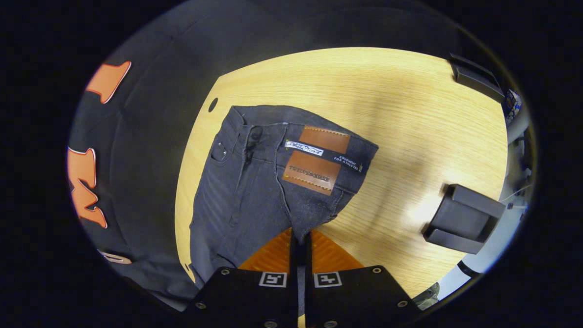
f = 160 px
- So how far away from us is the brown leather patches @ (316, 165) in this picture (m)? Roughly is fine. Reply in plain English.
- Looks like 0.14 m.
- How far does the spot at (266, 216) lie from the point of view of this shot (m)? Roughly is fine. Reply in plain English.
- Maybe 0.17 m.
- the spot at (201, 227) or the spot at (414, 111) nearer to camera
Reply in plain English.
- The spot at (414, 111) sits closer.
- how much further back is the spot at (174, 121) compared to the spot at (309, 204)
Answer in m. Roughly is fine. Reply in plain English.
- It's 0.28 m deeper.
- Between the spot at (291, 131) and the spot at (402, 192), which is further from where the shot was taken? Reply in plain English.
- The spot at (291, 131) is farther.
